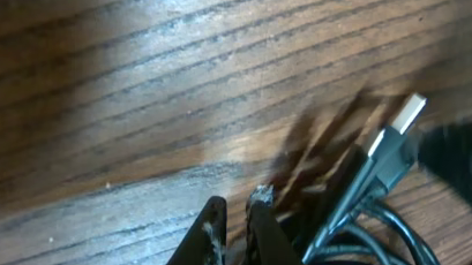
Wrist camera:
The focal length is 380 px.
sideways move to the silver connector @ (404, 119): 6 cm right.
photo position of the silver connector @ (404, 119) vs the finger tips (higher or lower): Higher.
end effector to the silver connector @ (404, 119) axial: 4 cm.
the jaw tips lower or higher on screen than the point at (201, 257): Higher.
